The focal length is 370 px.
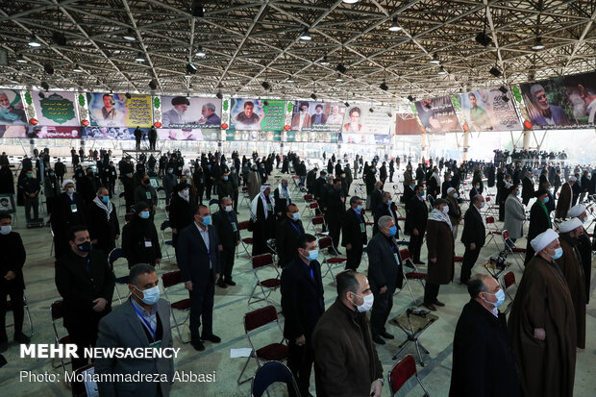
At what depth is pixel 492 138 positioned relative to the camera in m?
36.8

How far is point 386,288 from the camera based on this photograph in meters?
4.74

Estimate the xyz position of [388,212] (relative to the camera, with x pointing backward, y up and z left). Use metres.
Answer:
(-7.96, -0.31, -1.93)

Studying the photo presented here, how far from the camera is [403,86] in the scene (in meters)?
31.1

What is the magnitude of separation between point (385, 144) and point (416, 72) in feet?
53.0

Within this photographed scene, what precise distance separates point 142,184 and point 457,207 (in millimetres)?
7405

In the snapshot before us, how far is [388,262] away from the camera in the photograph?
486cm

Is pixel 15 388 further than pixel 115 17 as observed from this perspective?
No

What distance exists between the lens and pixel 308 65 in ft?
74.3

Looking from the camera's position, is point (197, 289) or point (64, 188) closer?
point (197, 289)

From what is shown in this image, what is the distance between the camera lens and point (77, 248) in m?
3.71

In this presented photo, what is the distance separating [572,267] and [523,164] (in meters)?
22.2

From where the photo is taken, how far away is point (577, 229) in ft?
16.2

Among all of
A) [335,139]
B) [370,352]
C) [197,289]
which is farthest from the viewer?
[335,139]

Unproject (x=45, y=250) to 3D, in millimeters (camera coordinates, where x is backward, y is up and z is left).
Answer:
(-9125, -1266, 6153)

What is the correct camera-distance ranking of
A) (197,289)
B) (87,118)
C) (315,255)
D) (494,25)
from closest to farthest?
(315,255) < (197,289) < (494,25) < (87,118)

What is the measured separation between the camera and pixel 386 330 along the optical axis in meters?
5.46

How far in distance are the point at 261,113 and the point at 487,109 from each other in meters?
17.9

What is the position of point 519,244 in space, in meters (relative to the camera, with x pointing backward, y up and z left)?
(-10.45, -1.29, -6.18)

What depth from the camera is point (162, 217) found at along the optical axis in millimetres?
13430

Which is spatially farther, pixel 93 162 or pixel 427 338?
pixel 93 162

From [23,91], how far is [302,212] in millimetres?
27251

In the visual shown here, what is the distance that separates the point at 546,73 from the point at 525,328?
1220 inches
